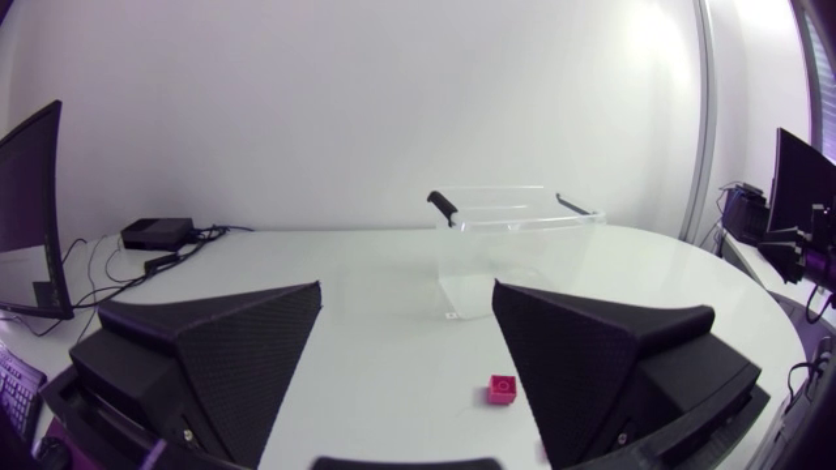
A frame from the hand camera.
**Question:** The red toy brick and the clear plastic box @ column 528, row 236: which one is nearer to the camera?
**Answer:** Pretty sure it's the red toy brick.

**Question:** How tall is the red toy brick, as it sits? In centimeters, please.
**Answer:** It's 2.5 centimeters tall.

